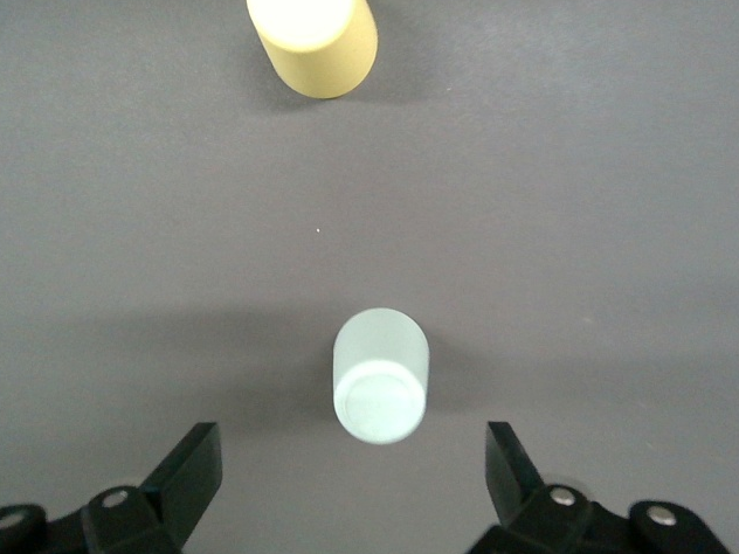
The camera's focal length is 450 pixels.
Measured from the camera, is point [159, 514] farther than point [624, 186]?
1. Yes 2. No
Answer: 2
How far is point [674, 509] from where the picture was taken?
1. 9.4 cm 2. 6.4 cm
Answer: 1
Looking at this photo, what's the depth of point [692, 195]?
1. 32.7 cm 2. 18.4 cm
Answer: 1
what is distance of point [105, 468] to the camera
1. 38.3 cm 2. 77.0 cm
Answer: 1
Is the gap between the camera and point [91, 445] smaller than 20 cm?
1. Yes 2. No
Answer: 2
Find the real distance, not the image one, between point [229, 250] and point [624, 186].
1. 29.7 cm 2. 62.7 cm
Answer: 1
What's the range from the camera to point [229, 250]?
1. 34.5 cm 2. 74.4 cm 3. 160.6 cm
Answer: 1
